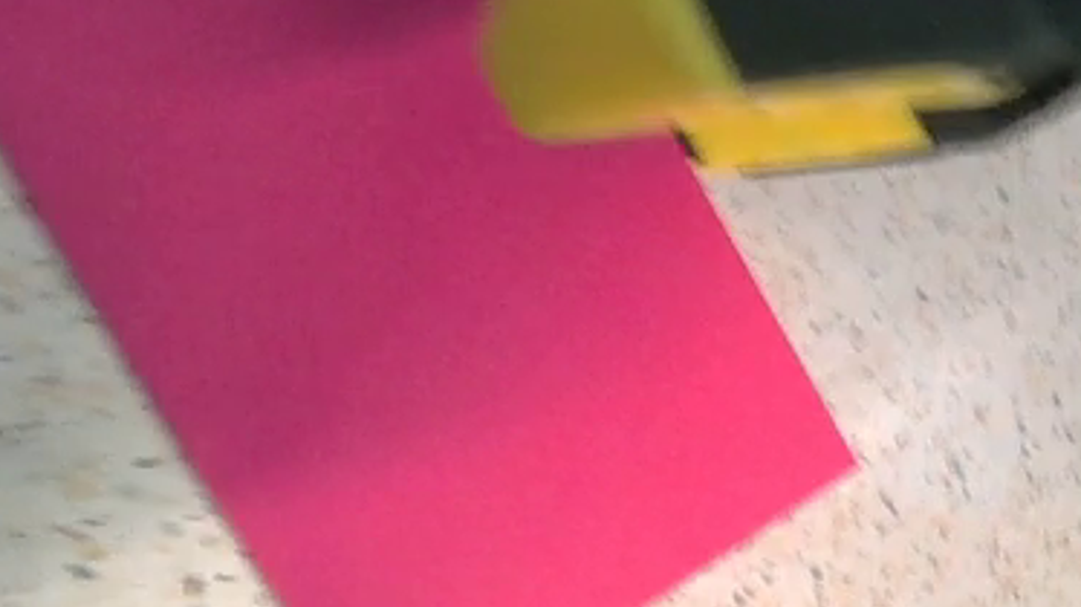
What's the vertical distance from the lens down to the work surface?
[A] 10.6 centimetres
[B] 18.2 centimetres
B
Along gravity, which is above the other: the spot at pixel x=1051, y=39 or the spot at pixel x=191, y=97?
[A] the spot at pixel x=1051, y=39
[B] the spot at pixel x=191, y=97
A
